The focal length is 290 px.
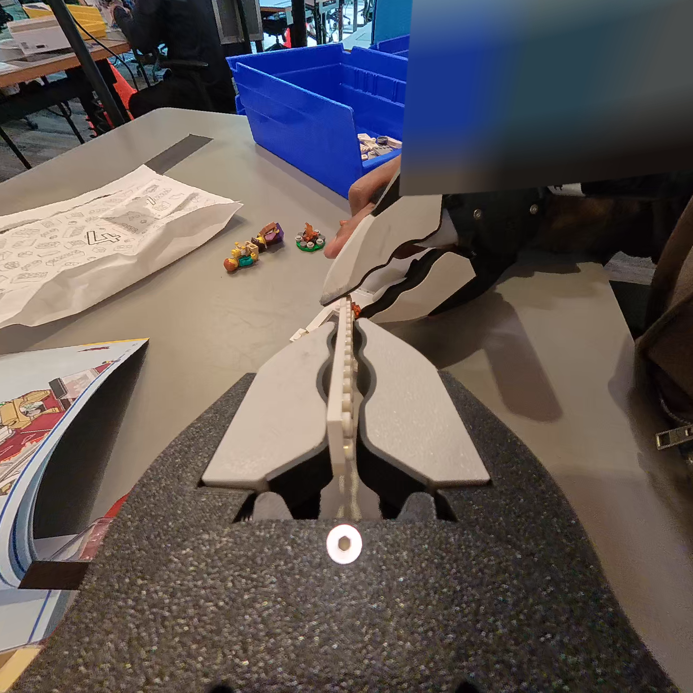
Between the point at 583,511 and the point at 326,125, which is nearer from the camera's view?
the point at 583,511

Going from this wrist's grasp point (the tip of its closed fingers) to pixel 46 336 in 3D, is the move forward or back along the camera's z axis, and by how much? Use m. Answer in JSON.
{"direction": "forward", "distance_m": 0.097}

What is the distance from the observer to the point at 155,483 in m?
0.063

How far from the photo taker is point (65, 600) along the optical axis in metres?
0.143

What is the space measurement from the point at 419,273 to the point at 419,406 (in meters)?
0.119

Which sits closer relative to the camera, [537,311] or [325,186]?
[537,311]

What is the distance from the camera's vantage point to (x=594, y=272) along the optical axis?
0.980 feet

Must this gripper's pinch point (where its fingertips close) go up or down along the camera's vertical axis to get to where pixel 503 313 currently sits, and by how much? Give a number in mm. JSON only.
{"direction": "up", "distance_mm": 20}

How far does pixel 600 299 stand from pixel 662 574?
0.218 meters

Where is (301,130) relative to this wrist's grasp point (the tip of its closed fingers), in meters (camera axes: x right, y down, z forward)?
(-0.057, -0.265, 0.227)

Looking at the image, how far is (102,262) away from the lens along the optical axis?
0.253 m

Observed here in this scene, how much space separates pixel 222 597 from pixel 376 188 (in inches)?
8.40

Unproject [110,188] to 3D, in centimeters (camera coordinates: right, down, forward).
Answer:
(-31.2, -20.9, 38.4)

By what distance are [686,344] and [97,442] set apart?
0.379 m

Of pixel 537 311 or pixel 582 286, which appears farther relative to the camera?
pixel 582 286

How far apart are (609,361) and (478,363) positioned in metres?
0.106

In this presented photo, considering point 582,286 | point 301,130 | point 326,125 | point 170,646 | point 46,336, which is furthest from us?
point 301,130

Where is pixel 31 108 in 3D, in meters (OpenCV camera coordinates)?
(-1.373, -1.039, 1.269)

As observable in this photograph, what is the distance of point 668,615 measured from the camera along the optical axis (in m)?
0.144

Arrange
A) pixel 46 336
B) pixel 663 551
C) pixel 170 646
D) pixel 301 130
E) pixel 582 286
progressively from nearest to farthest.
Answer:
1. pixel 170 646
2. pixel 663 551
3. pixel 46 336
4. pixel 582 286
5. pixel 301 130

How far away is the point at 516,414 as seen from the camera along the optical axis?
206 mm

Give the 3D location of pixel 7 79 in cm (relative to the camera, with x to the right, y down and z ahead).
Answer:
(-131.9, -103.7, 113.0)

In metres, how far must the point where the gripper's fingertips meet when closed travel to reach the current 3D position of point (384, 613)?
0.113

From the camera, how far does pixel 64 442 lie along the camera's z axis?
19.0 centimetres

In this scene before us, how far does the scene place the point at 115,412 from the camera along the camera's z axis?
203 millimetres

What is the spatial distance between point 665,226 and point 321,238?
1.030 ft

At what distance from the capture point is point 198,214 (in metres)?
0.308
